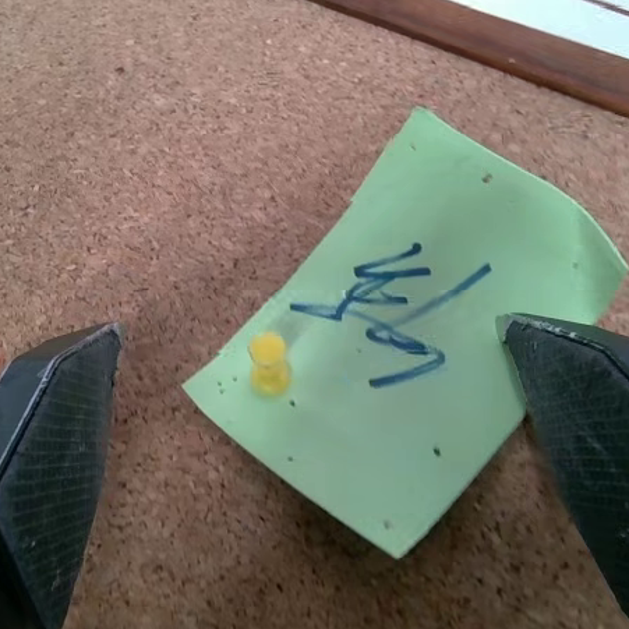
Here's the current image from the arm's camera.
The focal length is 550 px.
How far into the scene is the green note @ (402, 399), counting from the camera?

10.2cm.

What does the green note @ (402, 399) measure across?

5.3cm.

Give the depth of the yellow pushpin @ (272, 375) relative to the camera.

10.4cm.

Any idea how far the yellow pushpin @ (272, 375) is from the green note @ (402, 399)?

2.5cm.

